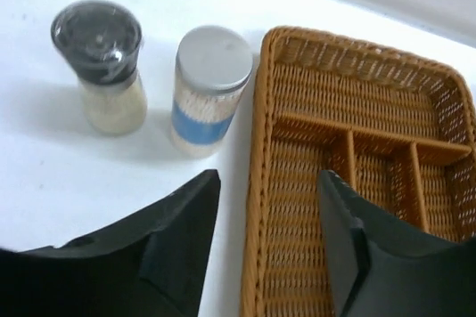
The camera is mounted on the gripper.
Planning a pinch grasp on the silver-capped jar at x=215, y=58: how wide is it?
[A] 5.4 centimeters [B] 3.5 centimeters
[A]
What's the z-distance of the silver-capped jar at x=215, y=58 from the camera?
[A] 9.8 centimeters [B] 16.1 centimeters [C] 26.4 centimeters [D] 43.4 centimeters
[C]
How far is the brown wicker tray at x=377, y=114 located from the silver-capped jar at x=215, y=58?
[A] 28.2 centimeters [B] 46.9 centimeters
[A]
